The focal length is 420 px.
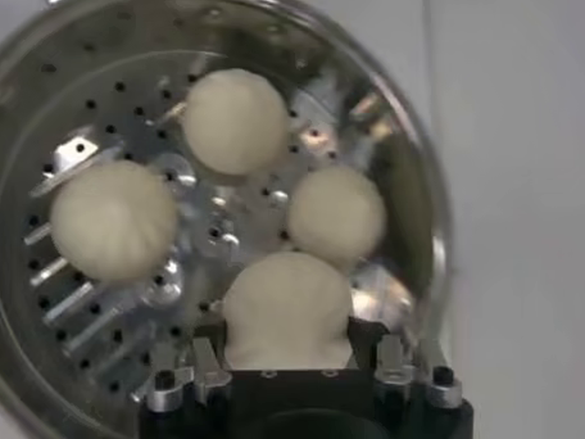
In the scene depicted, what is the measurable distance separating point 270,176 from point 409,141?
0.343ft

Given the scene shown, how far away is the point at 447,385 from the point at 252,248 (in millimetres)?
179

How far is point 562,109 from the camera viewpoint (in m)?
0.465

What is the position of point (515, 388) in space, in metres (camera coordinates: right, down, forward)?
(0.237, 0.180, 0.455)

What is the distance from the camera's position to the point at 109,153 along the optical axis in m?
0.292

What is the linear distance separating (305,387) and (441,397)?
0.047 m

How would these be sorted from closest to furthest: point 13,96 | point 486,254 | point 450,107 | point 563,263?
point 13,96
point 563,263
point 486,254
point 450,107

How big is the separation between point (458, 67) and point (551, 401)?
0.418 metres

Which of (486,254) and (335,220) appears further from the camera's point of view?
(486,254)

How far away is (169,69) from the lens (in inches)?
12.53

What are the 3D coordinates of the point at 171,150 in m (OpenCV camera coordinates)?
(-0.089, -0.050, 0.307)

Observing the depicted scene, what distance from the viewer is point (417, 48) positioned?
0.620m

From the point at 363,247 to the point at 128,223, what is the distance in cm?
15.9

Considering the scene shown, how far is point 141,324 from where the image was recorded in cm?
27.3

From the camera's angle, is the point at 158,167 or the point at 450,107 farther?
the point at 450,107

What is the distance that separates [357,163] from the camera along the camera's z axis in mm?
336

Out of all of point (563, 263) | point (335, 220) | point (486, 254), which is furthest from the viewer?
point (486, 254)

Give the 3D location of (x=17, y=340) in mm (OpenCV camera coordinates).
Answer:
(-160, 70, 233)

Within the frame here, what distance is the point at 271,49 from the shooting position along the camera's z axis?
320mm

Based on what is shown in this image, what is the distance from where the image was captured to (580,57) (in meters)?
0.463

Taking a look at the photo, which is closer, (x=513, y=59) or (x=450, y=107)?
(x=513, y=59)

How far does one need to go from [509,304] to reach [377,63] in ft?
1.044

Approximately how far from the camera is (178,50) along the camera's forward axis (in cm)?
31.9
